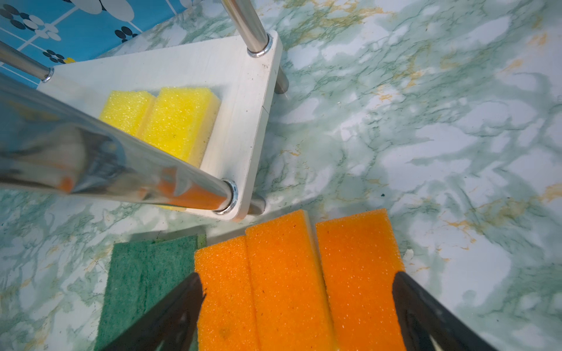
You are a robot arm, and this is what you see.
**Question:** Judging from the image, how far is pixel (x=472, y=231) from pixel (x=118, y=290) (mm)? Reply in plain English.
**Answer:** Estimated: 395 mm.

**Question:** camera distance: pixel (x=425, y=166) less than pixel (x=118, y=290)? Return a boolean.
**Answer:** True

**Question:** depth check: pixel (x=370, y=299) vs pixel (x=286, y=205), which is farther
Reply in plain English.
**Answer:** Pixel (x=286, y=205) is further.

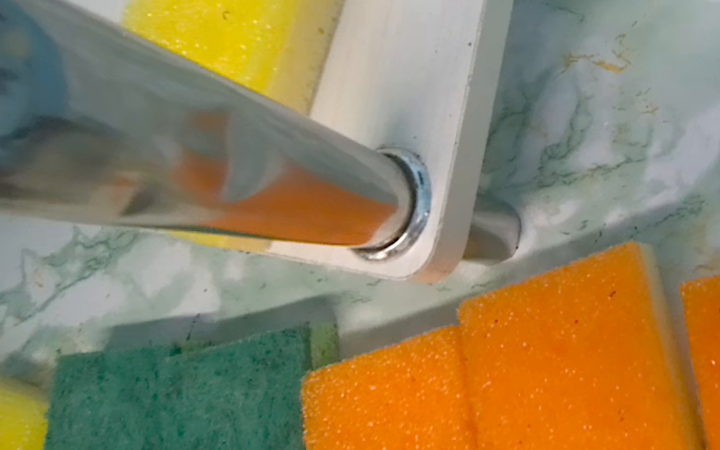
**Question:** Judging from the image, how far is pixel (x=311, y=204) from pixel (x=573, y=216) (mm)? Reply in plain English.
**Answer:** Estimated: 103 mm.

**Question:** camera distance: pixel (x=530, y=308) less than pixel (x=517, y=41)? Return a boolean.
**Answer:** True

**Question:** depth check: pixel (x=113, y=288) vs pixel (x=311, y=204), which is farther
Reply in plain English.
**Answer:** Pixel (x=113, y=288) is further.

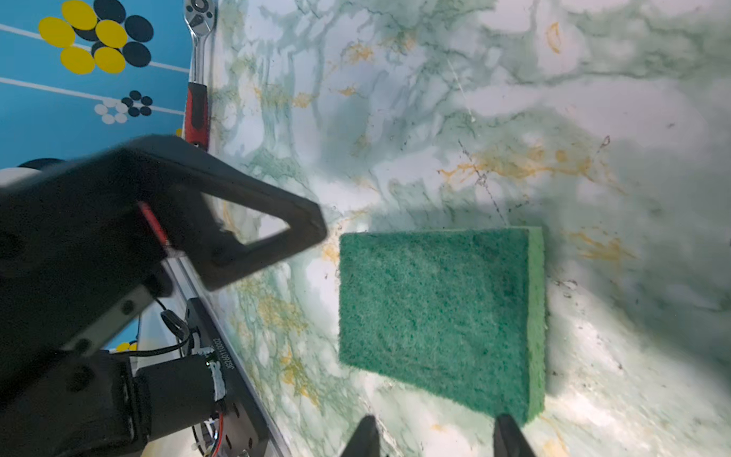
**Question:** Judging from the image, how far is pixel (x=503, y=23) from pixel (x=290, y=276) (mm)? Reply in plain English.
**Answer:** Estimated: 227 mm.

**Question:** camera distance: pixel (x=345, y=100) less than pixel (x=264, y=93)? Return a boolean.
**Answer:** True

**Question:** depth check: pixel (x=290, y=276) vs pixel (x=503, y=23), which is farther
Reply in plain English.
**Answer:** Pixel (x=290, y=276) is further.

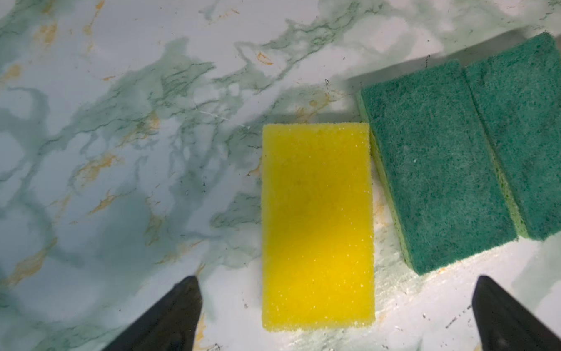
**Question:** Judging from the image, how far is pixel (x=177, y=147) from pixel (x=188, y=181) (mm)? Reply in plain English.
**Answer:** Estimated: 23 mm.

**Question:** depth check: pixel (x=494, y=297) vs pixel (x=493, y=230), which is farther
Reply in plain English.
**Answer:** Pixel (x=493, y=230) is further.

